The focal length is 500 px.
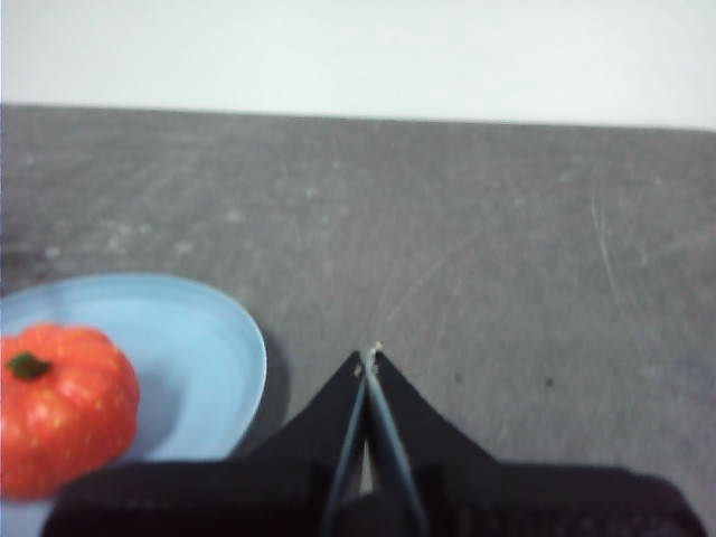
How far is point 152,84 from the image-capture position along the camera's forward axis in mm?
743

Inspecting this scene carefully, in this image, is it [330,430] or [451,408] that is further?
[451,408]

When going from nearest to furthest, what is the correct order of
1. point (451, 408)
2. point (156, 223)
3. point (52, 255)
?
point (451, 408) → point (52, 255) → point (156, 223)

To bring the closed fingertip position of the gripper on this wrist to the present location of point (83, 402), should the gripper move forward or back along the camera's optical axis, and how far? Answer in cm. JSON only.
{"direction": "forward", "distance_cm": 7.6}

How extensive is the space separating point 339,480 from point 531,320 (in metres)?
0.284

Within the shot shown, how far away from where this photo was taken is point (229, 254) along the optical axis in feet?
1.338

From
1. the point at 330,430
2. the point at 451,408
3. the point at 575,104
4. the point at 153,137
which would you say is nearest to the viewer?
the point at 330,430

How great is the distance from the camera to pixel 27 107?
74.2 centimetres

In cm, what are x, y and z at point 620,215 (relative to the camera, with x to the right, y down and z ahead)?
(23.8, -4.9, 47.7)

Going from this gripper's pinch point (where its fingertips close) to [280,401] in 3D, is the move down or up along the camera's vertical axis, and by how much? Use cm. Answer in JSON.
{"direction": "down", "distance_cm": 4.9}

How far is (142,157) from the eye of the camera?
0.581 metres

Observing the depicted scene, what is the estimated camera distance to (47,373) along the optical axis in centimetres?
21.7

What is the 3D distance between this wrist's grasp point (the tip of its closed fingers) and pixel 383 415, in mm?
38

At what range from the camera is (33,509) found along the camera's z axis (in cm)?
21.9

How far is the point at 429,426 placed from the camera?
0.295 ft

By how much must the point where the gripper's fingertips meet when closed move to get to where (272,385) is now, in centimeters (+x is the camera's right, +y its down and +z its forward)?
(-5.4, 4.2, 15.7)

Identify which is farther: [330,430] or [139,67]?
[139,67]

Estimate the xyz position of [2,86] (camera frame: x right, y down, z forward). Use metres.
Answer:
(-0.548, -0.272, 0.757)

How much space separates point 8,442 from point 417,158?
0.494 metres

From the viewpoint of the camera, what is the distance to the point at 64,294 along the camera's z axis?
324mm

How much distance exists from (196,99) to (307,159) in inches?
10.78

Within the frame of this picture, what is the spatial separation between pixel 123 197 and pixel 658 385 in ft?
1.548

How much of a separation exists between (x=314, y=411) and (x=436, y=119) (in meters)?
0.699

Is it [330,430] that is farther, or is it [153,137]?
[153,137]

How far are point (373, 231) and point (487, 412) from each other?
8.32 inches

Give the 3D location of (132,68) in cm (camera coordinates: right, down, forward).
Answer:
(-33.9, -28.7, 73.3)

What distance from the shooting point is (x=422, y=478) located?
0.227ft
